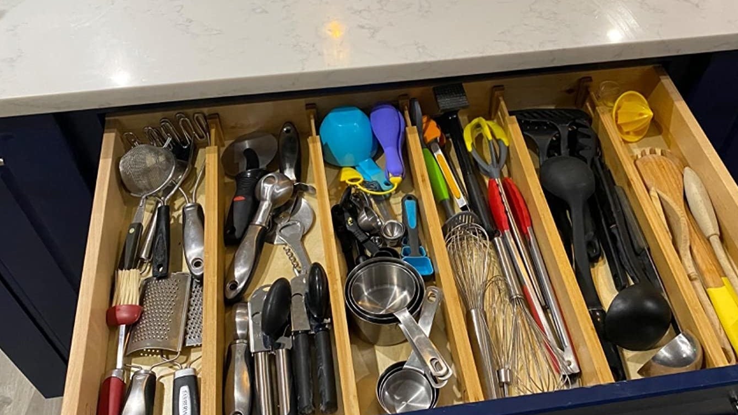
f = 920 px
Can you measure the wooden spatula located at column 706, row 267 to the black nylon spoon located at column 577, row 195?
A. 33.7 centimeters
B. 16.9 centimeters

B. 16.9 centimeters

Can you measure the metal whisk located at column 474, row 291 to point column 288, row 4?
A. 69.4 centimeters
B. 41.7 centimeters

B. 41.7 centimeters

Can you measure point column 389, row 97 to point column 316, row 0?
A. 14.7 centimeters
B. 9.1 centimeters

A. 14.7 centimeters

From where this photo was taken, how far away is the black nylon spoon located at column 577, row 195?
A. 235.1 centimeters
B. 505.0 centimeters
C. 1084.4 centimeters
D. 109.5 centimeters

D. 109.5 centimeters

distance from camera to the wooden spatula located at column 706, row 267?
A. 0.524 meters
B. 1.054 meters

B. 1.054 meters

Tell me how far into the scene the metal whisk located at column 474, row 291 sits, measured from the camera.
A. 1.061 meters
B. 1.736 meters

A. 1.061 meters

